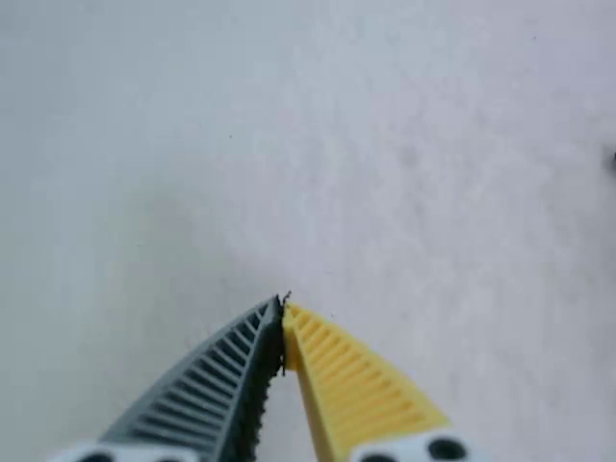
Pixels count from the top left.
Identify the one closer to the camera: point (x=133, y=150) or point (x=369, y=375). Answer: point (x=369, y=375)
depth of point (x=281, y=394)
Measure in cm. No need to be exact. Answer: 17
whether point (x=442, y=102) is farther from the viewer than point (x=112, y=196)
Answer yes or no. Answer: no
